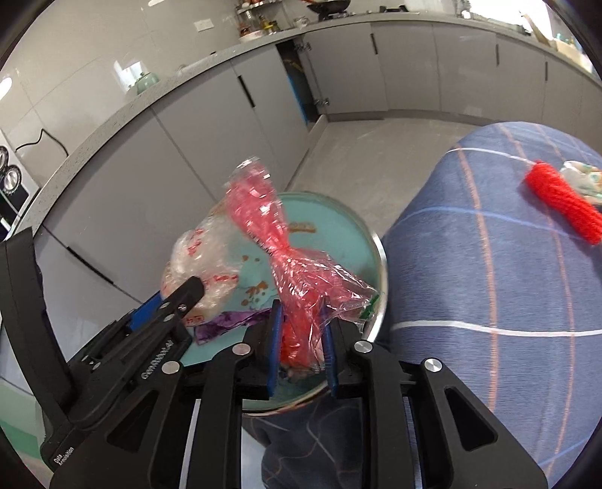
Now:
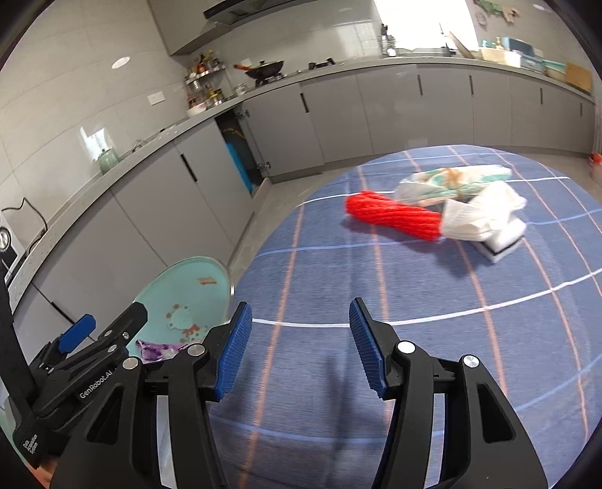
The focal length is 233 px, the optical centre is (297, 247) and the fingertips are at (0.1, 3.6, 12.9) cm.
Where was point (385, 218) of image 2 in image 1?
[566, 204]
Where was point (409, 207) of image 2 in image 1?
[581, 199]
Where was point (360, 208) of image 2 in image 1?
[548, 182]
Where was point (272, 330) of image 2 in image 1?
[491, 344]
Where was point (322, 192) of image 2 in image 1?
[475, 142]
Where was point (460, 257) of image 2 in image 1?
out of view
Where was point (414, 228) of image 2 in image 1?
[585, 226]
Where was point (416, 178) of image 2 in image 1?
[576, 167]
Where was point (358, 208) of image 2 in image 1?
[546, 183]
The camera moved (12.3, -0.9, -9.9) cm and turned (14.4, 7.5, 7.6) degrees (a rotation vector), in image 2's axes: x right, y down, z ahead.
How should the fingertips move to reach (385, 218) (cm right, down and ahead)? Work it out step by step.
Same point in image 1: (566, 204)
Lens distortion: too large to triangulate
Estimated depth ≈ 23.1 cm
Right of the camera ≈ 9.2 cm
Down from the camera ≈ -3.0 cm
Offset = (right, down, depth) − fingertips = (9.2, -3.0, 23.1) − (0.1, 3.6, 12.9) = (9.1, -6.6, 10.2) cm
Would closing now pinch that exact spot? no
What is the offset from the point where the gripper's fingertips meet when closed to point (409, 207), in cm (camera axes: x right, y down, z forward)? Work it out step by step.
Same point in image 1: (581, 199)
Lens distortion: too large to triangulate
Estimated depth ≈ 21.7 cm
Right of the camera ≈ 11.5 cm
Down from the camera ≈ -4.1 cm
Offset = (right, down, depth) − fingertips = (11.5, -4.1, 21.7) − (0.1, 3.6, 12.9) = (11.4, -7.7, 8.8) cm
Would closing now pinch that exact spot? no
